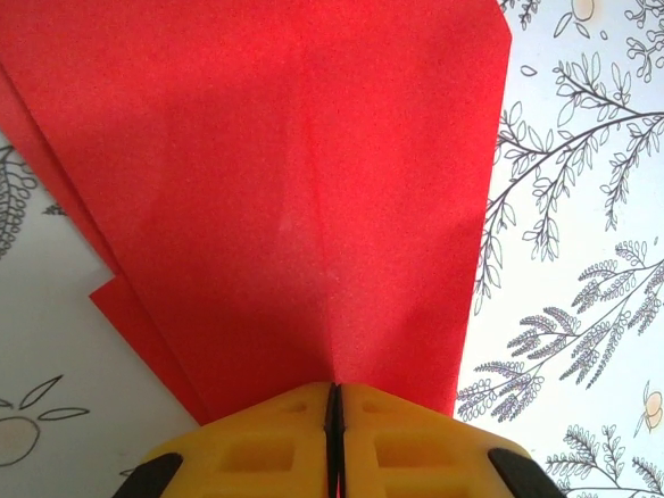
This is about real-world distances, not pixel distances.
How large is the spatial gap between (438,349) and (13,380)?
0.084 metres

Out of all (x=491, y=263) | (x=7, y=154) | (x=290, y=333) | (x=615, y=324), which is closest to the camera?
(x=7, y=154)

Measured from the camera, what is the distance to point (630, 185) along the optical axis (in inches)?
5.35

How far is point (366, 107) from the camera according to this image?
0.297 feet

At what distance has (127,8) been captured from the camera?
0.228 ft

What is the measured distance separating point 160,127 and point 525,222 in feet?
0.301

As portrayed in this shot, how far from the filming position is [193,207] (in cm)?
7.7

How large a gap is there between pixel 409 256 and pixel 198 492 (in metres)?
0.062

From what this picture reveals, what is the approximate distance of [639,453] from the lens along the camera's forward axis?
155mm

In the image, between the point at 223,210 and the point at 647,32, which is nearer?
the point at 223,210

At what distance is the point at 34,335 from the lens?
0.228ft

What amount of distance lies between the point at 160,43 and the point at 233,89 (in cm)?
1.4

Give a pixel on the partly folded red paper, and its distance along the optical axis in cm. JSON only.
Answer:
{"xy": [300, 173], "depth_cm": 8.6}

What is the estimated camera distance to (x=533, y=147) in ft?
0.378

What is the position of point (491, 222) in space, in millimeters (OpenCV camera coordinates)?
(40, -7, 111)

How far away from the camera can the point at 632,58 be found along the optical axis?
0.426 feet

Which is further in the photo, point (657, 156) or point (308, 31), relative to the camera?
point (657, 156)

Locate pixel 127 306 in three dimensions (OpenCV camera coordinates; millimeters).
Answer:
(-35, 10, 75)
